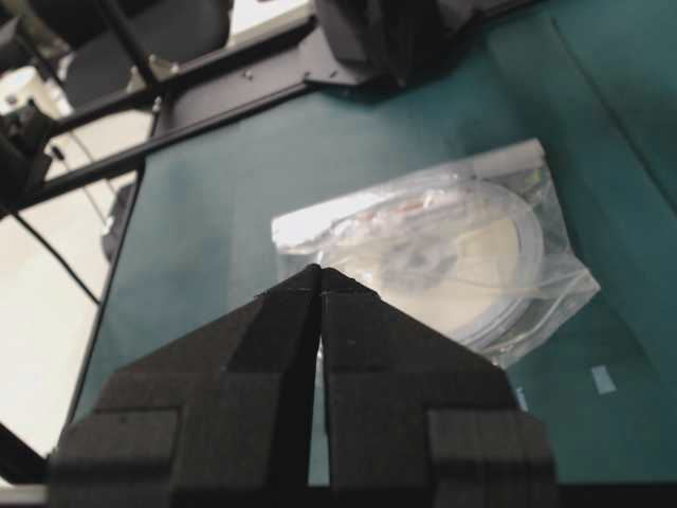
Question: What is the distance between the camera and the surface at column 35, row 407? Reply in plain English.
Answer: The range from the camera to the surface at column 35, row 407 is 53.7 centimeters.

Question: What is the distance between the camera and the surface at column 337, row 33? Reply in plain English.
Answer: The range from the camera to the surface at column 337, row 33 is 68.0 centimeters.

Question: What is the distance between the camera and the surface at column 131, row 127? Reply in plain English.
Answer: The range from the camera to the surface at column 131, row 127 is 82.6 centimeters.

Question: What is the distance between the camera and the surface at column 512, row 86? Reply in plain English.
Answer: The range from the camera to the surface at column 512, row 86 is 59.2 centimeters.

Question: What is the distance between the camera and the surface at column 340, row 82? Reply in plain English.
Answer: The range from the camera to the surface at column 340, row 82 is 67.7 centimeters.

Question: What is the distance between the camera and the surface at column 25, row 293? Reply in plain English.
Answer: The range from the camera to the surface at column 25, row 293 is 65.7 centimeters.

